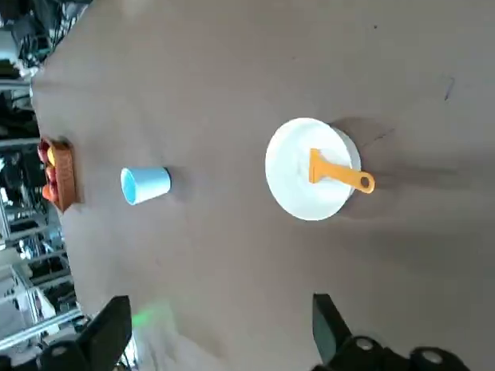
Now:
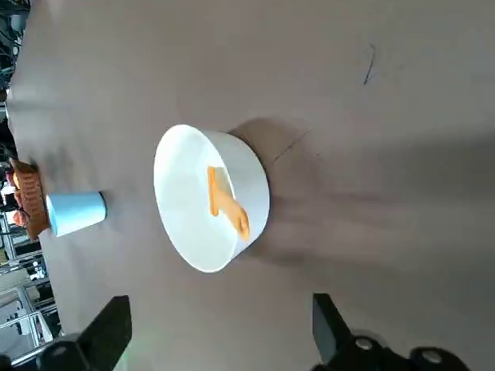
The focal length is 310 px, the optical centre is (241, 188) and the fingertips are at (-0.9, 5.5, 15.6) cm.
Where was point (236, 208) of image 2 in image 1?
[358, 173]
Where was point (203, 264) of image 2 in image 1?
[307, 215]
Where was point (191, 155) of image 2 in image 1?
[295, 139]
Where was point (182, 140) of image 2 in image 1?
[294, 128]
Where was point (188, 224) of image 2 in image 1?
[287, 189]
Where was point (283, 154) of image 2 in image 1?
[375, 142]
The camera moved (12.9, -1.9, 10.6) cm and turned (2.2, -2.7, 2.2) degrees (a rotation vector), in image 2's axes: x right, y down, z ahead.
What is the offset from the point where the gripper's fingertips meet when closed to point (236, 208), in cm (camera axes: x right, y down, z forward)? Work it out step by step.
Same point in image 1: (358, 173)
Lens distortion: small
Without the rotation = (358, 173) rotated by (-2.2, 2.7, -2.2) degrees = (374, 180)
Parallax in x = 374 - 236 = 138 px
Pixels from centre = 374 - 241 = 133 px
Depth = (focal length * move right - pixels from centre * move ahead) / parallax = (310 * 12.9 - 133 * 10.6) / 138 = (3999 - 1409.8) / 138 = 2589.2 / 138 = 18.8 cm
Right of the camera = (x - centre x) * depth / focal length = (236 - 241) * 18.8 / 310 = -0.3 cm
Down from the camera = (y - centre y) * depth / focal length = (208 - 188) * 18.8 / 310 = 1.2 cm
Offset = (right, down, depth) - fingertips = (-0.3, 1.2, 18.8) - (-0.9, 5.5, 15.6) = (0.6, -4.3, 3.2) cm
Is that point where the fingertips would close? no
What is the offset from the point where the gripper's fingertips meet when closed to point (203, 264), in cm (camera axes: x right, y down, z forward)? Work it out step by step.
Same point in image 1: (307, 215)
Lens distortion: small
Without the rotation = (307, 215) rotated by (-2.2, 2.7, -2.2) degrees = (324, 225)
Parallax in x = 324 - 203 = 121 px
Pixels from centre = 324 - 241 = 83 px
Depth = (focal length * move right - pixels from centre * move ahead) / parallax = (310 * 12.9 - 83 * 10.6) / 121 = (3999 - 879.8) / 121 = 3119.2 / 121 = 25.8 cm
Right of the camera = (x - centre x) * depth / focal length = (203 - 241) * 25.8 / 310 = -3.2 cm
Down from the camera = (y - centre y) * depth / focal length = (264 - 188) * 25.8 / 310 = 6.3 cm
Offset = (right, down, depth) - fingertips = (-3.2, 6.3, 25.8) - (-0.9, 5.5, 15.6) = (-2.3, 0.8, 10.2) cm
Is that point where the fingertips would close? no
